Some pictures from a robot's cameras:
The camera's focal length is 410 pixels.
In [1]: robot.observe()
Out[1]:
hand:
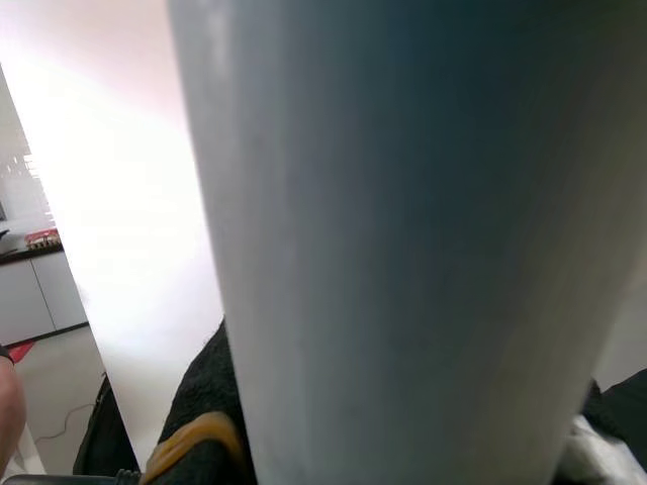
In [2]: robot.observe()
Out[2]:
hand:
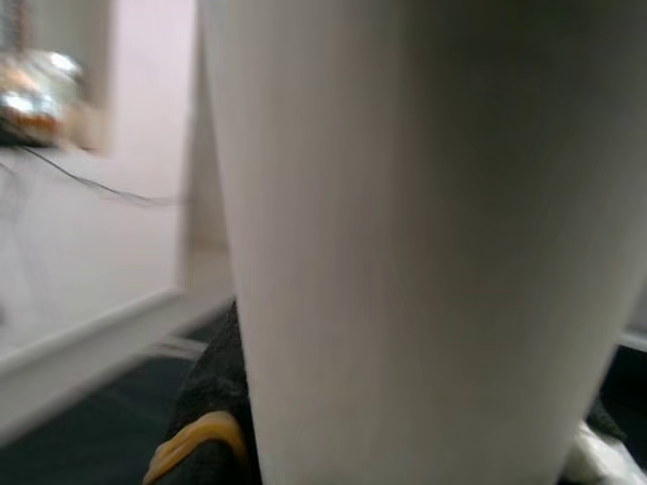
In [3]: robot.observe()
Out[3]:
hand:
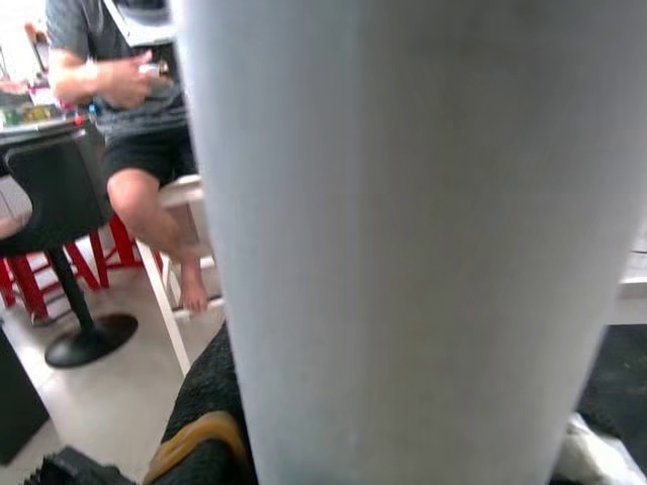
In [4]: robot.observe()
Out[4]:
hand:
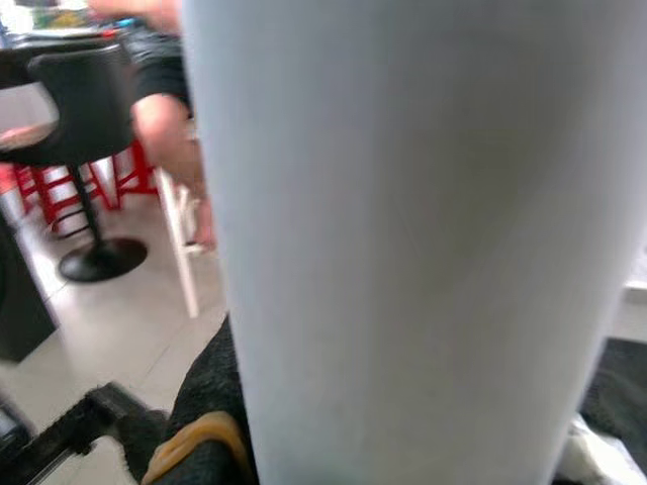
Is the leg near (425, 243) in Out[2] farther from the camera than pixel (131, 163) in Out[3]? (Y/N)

N

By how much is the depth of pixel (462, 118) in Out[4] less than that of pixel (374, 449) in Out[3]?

22 millimeters

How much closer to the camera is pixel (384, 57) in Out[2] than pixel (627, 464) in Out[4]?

22 millimeters

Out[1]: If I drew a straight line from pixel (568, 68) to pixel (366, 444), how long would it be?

55 millimeters

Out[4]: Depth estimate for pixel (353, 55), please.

40 millimeters

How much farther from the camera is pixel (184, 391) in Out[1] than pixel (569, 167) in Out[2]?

25 millimeters

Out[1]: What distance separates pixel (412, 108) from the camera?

39 millimeters

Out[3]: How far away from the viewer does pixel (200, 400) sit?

68 millimeters

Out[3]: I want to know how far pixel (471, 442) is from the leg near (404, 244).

35 millimeters

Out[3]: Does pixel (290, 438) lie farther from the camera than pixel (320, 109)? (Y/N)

Y

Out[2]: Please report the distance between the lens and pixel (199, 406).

65 millimeters

